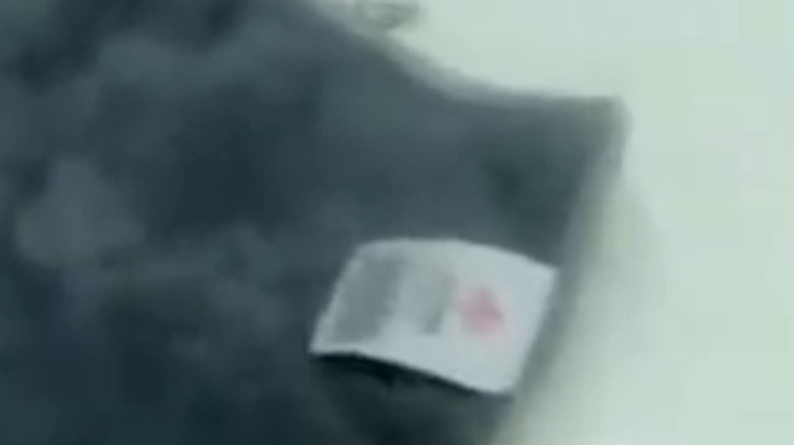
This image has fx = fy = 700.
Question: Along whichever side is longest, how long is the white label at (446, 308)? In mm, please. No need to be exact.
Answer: Around 45 millimetres, longest side.

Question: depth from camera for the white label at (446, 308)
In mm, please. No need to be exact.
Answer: It's 146 millimetres away.

